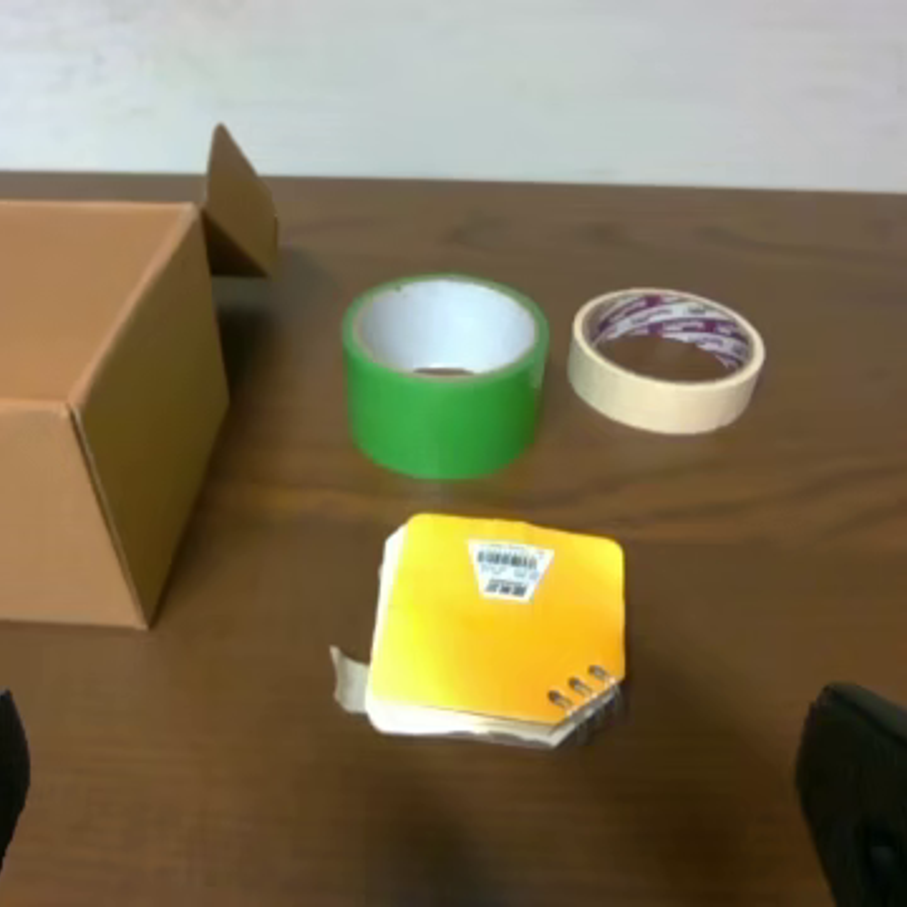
Input: how much distance between gripper fingers and the notepad
(A) 9.1 cm
(B) 4.5 cm
(C) 2.2 cm
(D) 18.4 cm
Output: (D) 18.4 cm
Input: Quick one: lateral offset from the jaws to the green roll located at (444, 331)?
Output: 1.7 cm to the right
Input: How far is the white tape roll located at (673, 406) from the end of the gripper fingers?
(A) 16.6 cm
(B) 30.5 cm
Output: (B) 30.5 cm
